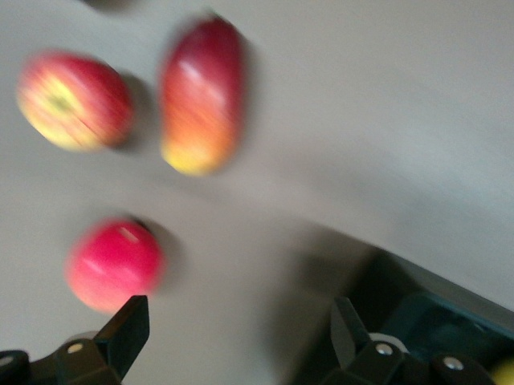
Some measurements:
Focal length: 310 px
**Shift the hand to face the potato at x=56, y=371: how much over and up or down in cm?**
I'd need a view that shows the potato, and this one doesn't.

**For the fingers to point straight at the box at x=418, y=322, how much horizontal and vertical travel is needed in cm?**
Translate 17.6 cm to the right and 8.4 cm down.

**For the next grasp on the mango at x=201, y=95, shift left or shift right?**
Easy: left.

